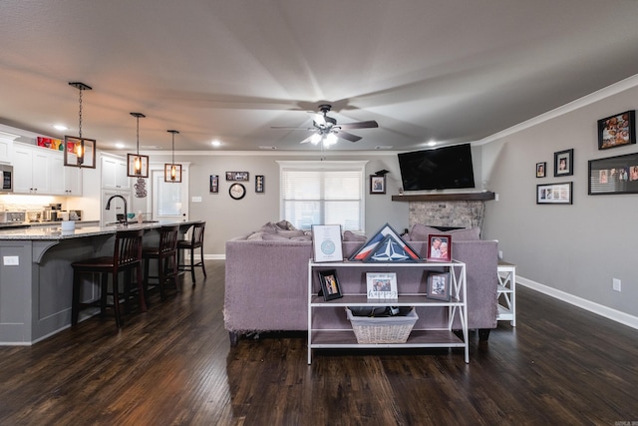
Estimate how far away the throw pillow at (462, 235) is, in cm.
271.7
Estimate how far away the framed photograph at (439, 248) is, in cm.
249.8
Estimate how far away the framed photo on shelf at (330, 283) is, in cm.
246.3
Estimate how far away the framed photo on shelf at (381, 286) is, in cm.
244.9
